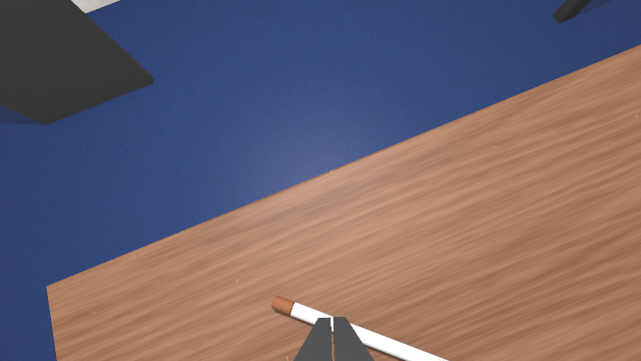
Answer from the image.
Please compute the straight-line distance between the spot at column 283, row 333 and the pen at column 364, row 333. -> 5.7cm.
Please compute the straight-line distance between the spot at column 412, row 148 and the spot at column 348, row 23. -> 133.4cm.
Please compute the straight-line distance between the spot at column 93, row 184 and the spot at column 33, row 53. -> 51.7cm.
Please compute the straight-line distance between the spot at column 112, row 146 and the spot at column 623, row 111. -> 157.8cm.
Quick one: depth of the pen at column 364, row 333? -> 19.6cm.
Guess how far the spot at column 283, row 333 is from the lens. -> 20.8cm.
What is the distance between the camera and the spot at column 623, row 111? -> 22.9cm.
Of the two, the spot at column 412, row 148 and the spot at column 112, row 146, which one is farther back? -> The spot at column 112, row 146.
